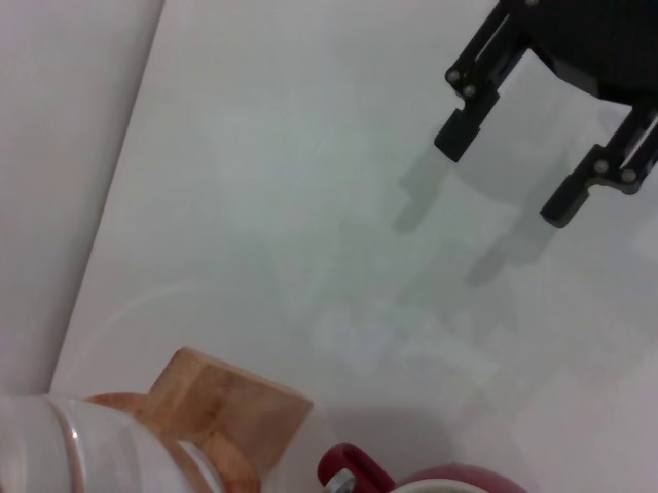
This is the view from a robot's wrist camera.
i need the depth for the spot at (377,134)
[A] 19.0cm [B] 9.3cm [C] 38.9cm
[C]
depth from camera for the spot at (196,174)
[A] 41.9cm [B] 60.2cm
[A]
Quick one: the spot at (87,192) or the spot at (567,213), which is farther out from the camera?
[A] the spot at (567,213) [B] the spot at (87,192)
[B]
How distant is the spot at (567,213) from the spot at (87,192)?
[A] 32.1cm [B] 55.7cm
[A]
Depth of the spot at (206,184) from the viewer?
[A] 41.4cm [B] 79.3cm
[A]
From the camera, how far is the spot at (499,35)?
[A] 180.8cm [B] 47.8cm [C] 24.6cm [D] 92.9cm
[C]
